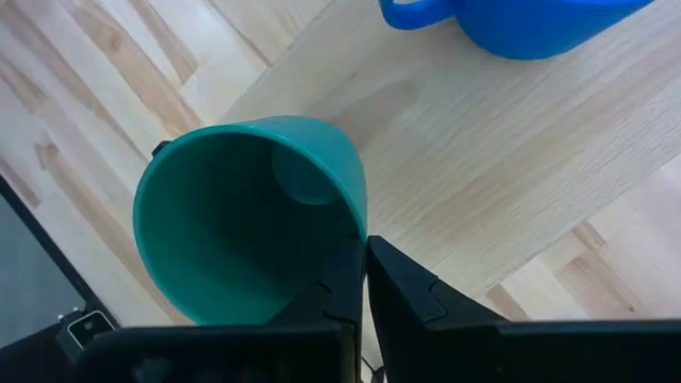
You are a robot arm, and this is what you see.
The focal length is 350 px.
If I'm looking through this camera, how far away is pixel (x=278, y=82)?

Roughly 228 mm from the viewpoint.

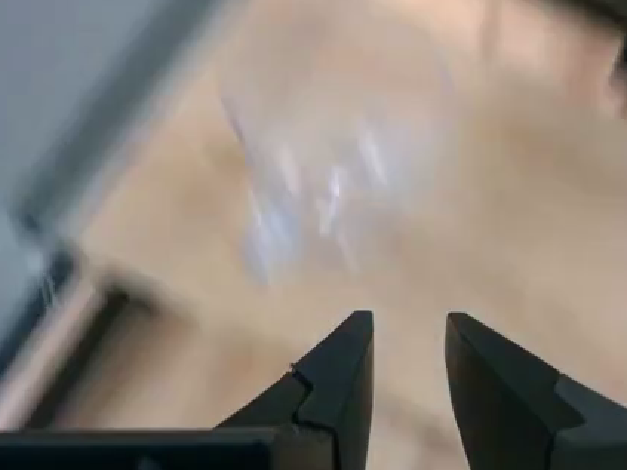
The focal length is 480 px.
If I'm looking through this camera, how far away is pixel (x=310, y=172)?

Roughly 230 mm from the viewpoint.

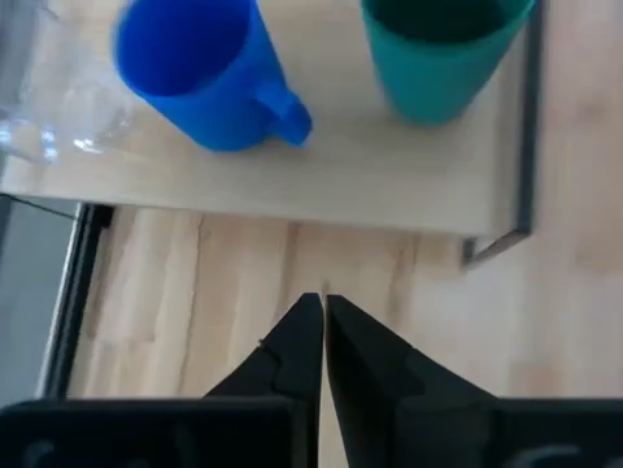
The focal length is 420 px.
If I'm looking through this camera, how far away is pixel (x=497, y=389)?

Roughly 376 mm from the viewpoint.

